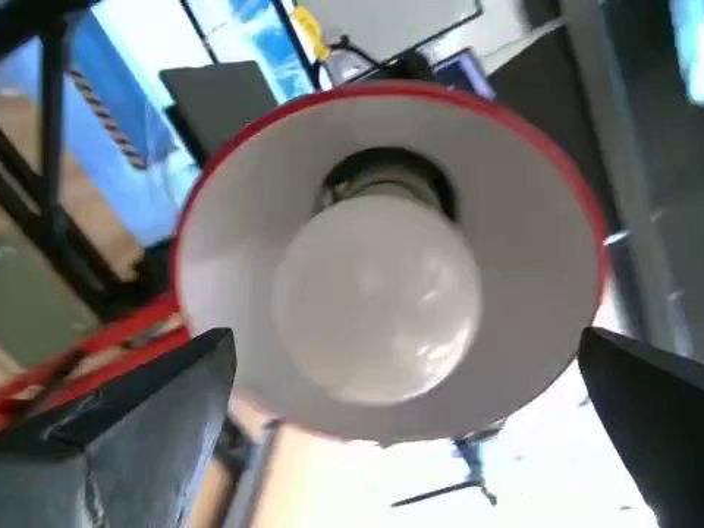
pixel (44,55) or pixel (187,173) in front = pixel (44,55)
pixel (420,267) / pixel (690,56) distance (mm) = 3213
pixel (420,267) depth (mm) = 118
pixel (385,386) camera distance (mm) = 120
